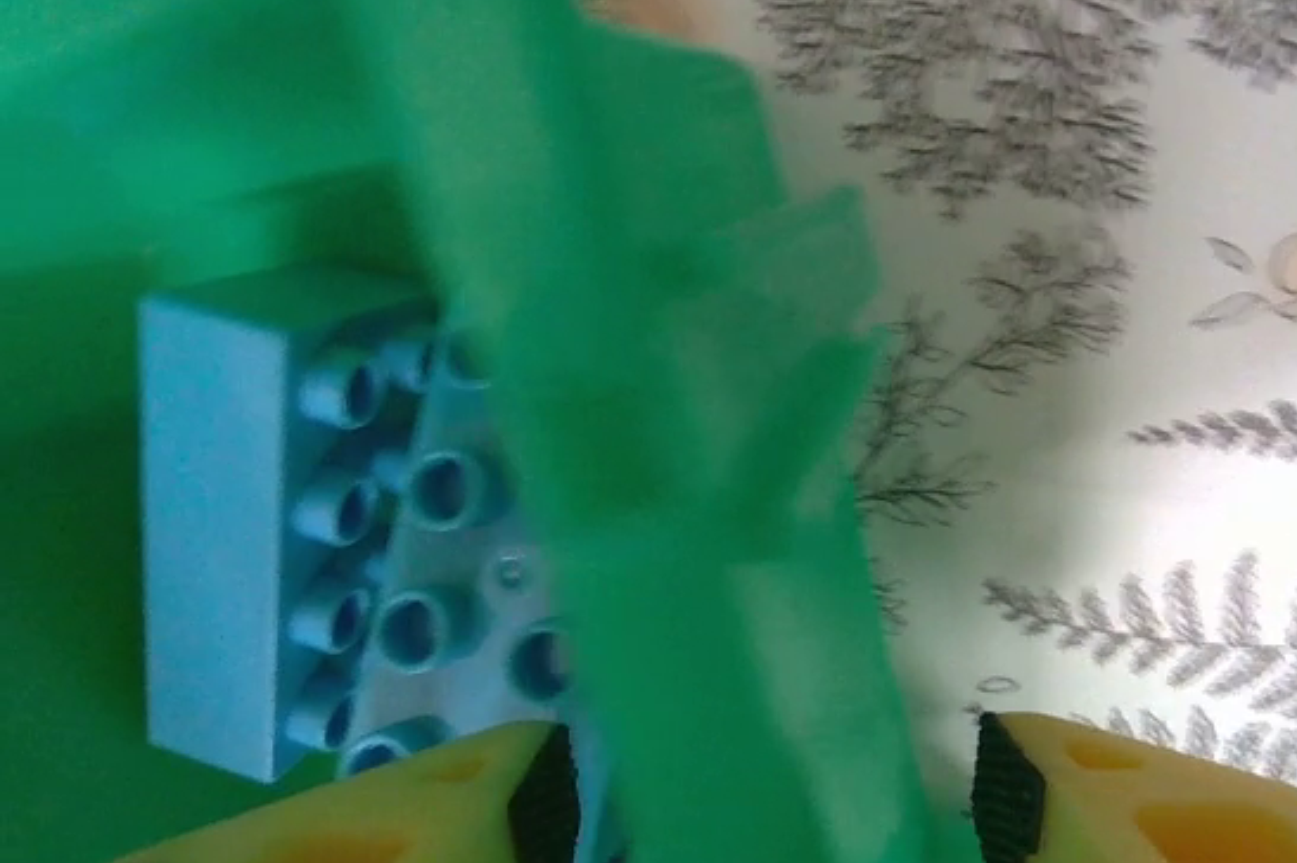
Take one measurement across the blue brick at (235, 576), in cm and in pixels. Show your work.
Physical size: about 6.7 cm
Edge pixels: (199, 758), (297, 268)
Size in the image = sqrt((297 - 199)^2 + (758 - 268)^2) = 500 px
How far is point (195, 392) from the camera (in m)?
0.106
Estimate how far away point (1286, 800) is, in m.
0.070
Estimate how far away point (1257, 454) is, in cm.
11.4
